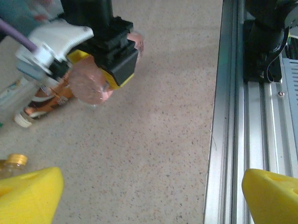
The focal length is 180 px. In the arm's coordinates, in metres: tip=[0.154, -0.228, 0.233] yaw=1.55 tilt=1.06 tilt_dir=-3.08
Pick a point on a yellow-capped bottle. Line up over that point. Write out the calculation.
Yellow-capped bottle: pixel (11, 163)
Going straight down, the gripper lands at: (172, 213)
Offset right in the picture ≈ -0.274 m
Offset up in the picture ≈ 0.071 m
Picture right, in the arm's axes = (cos(yaw), sin(yaw)) = (cos(1.55), sin(1.55)) = (0.021, 1.000)
Picture up, in the arm's axes = (-sin(yaw), cos(yaw)) = (-1.000, 0.021)
Move = offset right * picture right + offset up * picture up = -0.274 * (0.021, 1.000) + 0.071 * (-1.000, 0.021) = (-0.077, -0.273) m
Target = tip + move = (0.154, -0.228) + (-0.077, -0.273) = (0.077, -0.501) m
Distance to move = sqrt((-0.077)^2 + (-0.273)^2) = 0.284 m
Lined up before the move (within 0.02 m)? 0.284 >= 0.02, so no
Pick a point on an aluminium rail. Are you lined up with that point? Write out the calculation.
Aluminium rail: pixel (233, 116)
Going straight down, the gripper lands at: (172, 213)
Offset right in the picture ≈ 0.124 m
Offset up in the picture ≈ 0.161 m
Picture right, in the arm's axes = (cos(yaw), sin(yaw)) = (cos(1.55), sin(1.55)) = (0.021, 1.000)
Picture up, in the arm's axes = (-sin(yaw), cos(yaw)) = (-1.000, 0.021)
Move = offset right * picture right + offset up * picture up = 0.124 * (0.021, 1.000) + 0.161 * (-1.000, 0.021) = (-0.158, 0.127) m
Target = tip + move = (0.154, -0.228) + (-0.158, 0.127) = (-0.004, -0.101) m
Distance to move = sqrt((-0.158)^2 + 0.127^2) = 0.203 m
Lined up (within 0.02 m)? 0.203 >= 0.02, so no
